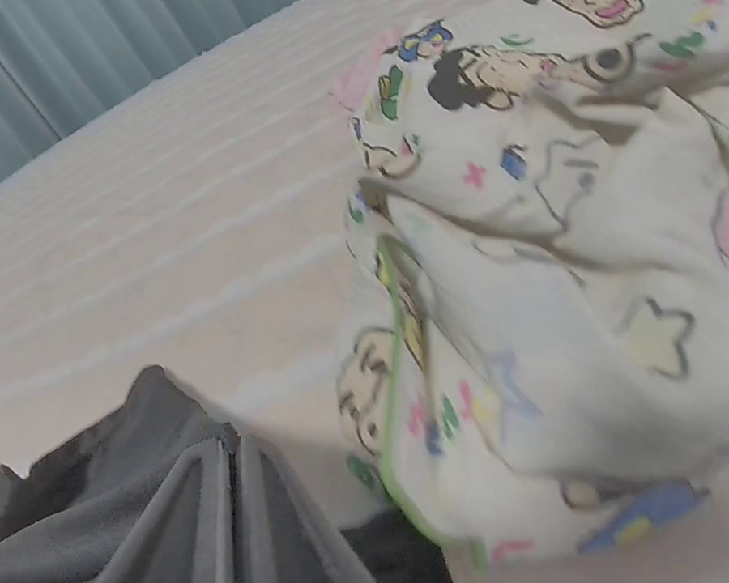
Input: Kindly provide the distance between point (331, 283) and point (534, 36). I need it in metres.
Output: 0.160 m
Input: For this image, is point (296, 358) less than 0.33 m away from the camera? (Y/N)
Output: Y
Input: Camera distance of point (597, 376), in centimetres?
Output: 10.3 cm
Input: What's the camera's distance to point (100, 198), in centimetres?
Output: 44.2 cm
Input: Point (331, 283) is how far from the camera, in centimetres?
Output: 23.7 cm
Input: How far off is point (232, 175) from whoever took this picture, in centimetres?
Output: 35.9 cm
